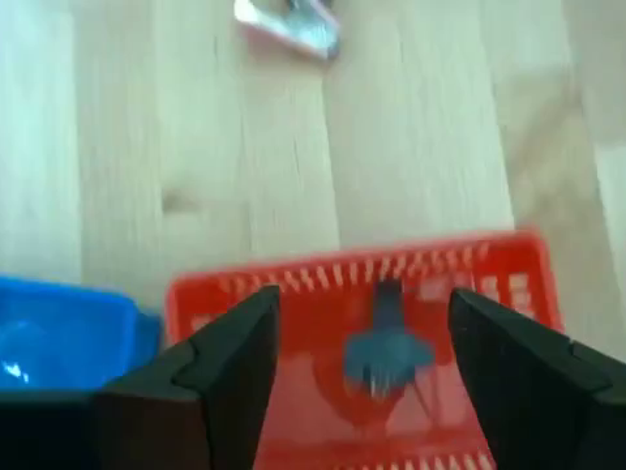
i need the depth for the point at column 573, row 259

8.4 inches

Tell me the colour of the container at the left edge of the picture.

The container at the left edge is blue.

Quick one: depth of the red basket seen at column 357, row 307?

8.6 inches

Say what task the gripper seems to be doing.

Picking from or placing into a container

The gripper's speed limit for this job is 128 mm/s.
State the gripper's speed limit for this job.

128 mm/s

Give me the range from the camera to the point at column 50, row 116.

9.7 inches

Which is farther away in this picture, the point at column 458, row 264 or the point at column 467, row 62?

the point at column 467, row 62

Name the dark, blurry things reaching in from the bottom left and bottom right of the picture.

Gripper fingers

